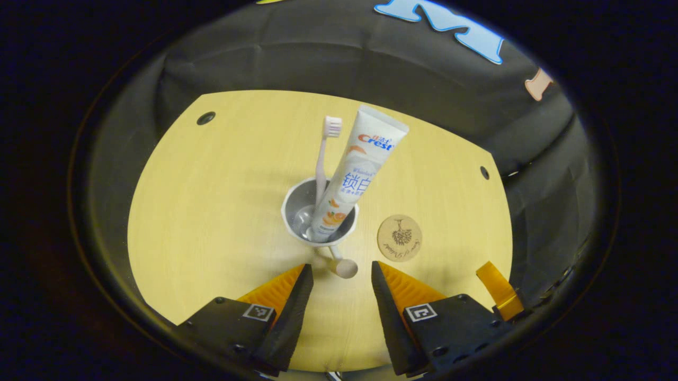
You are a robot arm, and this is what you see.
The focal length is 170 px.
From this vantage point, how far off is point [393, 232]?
29.6 centimetres
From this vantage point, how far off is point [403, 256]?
27.9 centimetres
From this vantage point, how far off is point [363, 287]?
24.0 centimetres
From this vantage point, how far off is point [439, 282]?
26.5 centimetres
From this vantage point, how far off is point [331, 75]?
38.9 centimetres
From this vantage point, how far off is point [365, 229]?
28.9 centimetres
